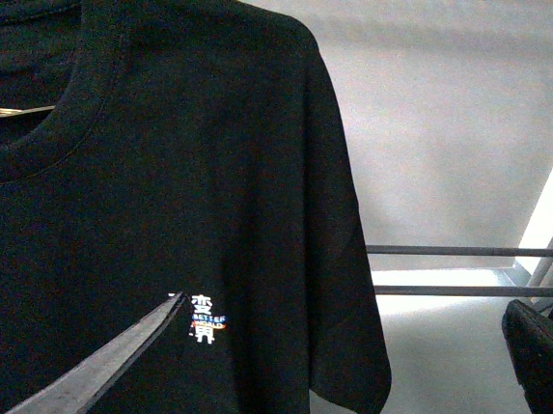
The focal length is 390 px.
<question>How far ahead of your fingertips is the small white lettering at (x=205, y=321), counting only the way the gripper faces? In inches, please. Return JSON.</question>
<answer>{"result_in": 5.6}</answer>
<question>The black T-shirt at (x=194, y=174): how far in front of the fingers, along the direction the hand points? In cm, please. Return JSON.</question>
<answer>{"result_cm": 16.0}</answer>
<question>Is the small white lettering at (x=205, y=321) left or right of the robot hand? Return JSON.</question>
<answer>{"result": "left"}</answer>
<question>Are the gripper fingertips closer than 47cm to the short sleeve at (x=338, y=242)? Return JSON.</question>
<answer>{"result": true}</answer>
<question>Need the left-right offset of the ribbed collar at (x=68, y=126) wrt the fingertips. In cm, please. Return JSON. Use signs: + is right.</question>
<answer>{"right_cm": -15.1}</answer>
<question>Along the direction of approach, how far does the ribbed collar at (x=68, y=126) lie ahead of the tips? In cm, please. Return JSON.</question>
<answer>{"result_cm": 14.7}</answer>
